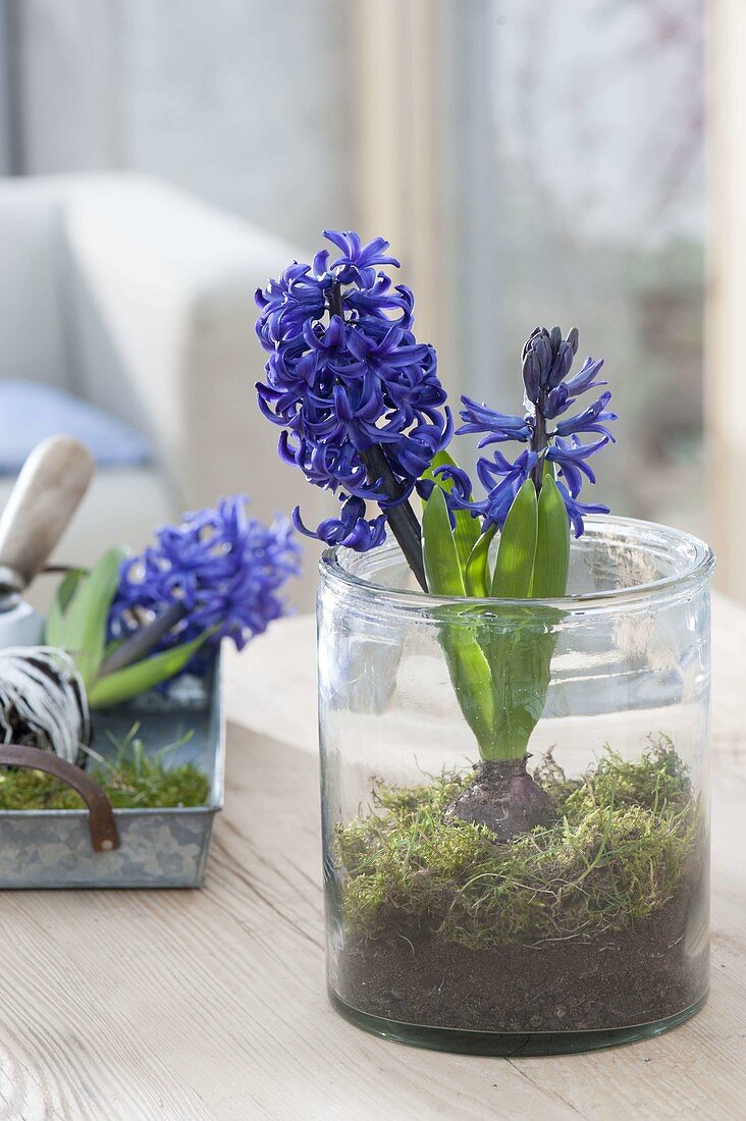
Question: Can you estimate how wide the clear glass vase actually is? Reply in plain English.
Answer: Around 17.3 centimeters, I'd say.

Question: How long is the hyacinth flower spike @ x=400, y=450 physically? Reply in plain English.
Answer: It's about 27.2 centimeters long.

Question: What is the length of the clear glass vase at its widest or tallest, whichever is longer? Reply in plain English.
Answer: Around 24.2 centimeters long.

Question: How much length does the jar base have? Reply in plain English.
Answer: That's around 16.6 centimeters.

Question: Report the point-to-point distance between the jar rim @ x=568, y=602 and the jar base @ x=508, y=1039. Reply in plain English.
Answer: Approximately 20.4 centimeters.

